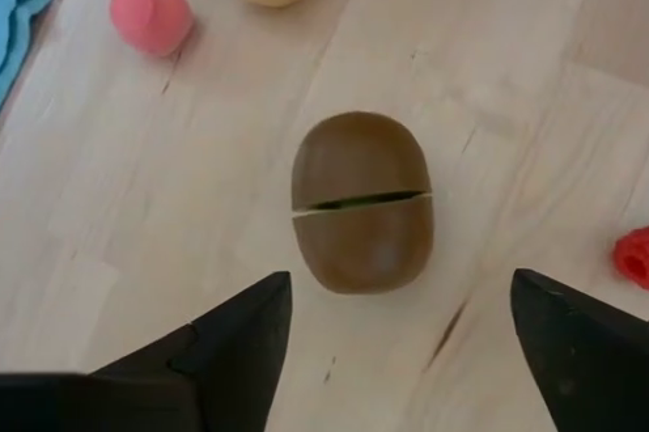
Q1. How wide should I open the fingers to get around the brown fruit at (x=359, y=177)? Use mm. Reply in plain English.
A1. 47 mm or so.

